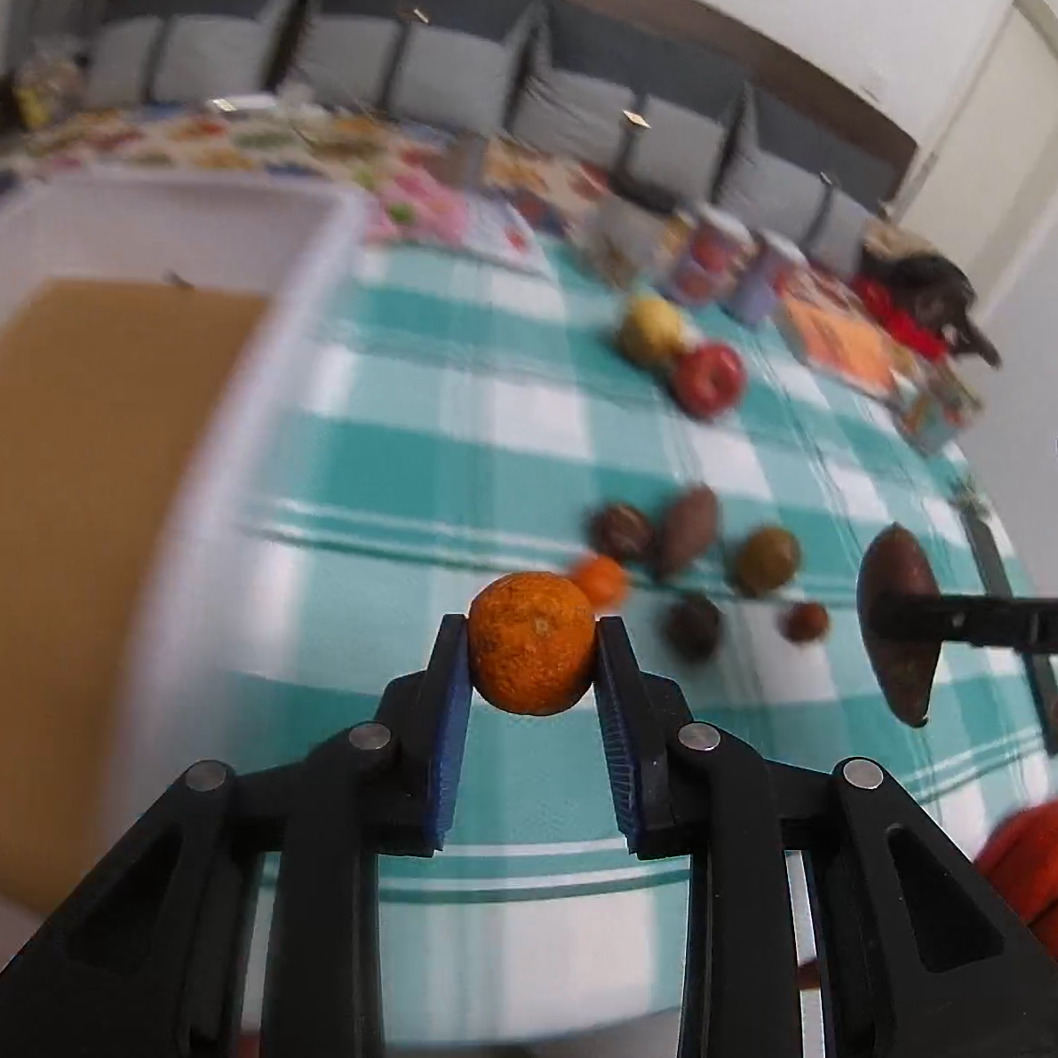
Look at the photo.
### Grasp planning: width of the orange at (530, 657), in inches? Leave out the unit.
1.1

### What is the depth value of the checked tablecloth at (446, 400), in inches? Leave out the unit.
15.1

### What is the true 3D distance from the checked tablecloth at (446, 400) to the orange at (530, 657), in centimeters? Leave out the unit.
30.0

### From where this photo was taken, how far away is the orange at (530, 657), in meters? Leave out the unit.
0.108

